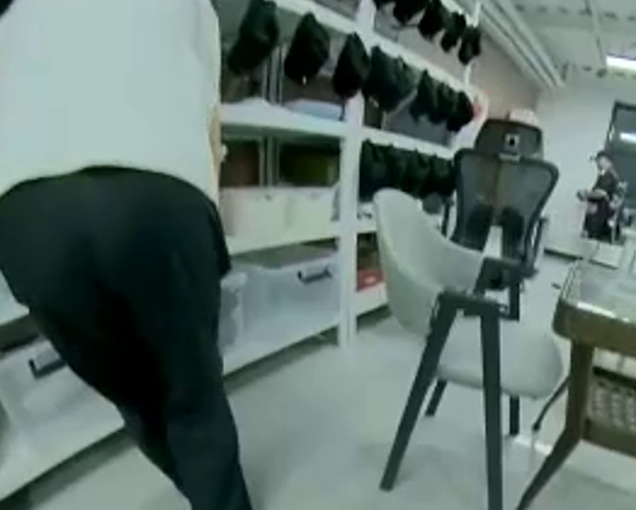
<question>Distance to the spot at pixel (467, 115) exceeds distance to the spot at pixel (273, 380) by how much (metres)? No need to be exact. Return JSON.</question>
<answer>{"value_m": 0.56}</answer>
<question>Distance to the spot at pixel (365, 316) exceeds distance to the spot at pixel (443, 452) by how much (metres)? No need to be exact. Return JSON.</question>
<answer>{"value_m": 1.14}</answer>
<question>depth of the spot at pixel (309, 491)
[metres] No need to be exact. Return JSON.</question>
<answer>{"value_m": 0.89}</answer>
<question>Depth to the spot at pixel (401, 494), please. [metres] No need to be exact. Return JSON.</question>
<answer>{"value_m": 0.84}</answer>
<question>what is distance of the spot at pixel (438, 501) to the camera
[metres] No need to be exact. Return JSON.</question>
<answer>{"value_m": 0.80}</answer>
<question>What distance is there between the spot at pixel (401, 494) and the spot at pixel (443, 452) (metres)? No need to be exact. Return JSON.</question>
<answer>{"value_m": 0.23}</answer>
